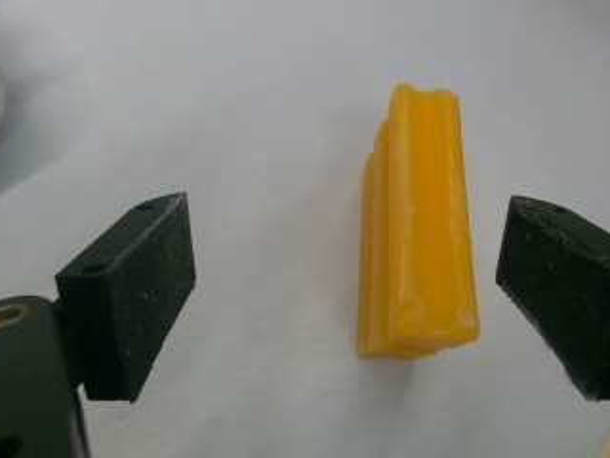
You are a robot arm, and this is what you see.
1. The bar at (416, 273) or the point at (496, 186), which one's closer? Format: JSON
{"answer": "bar at (416, 273)"}
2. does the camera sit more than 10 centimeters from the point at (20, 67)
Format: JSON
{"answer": true}
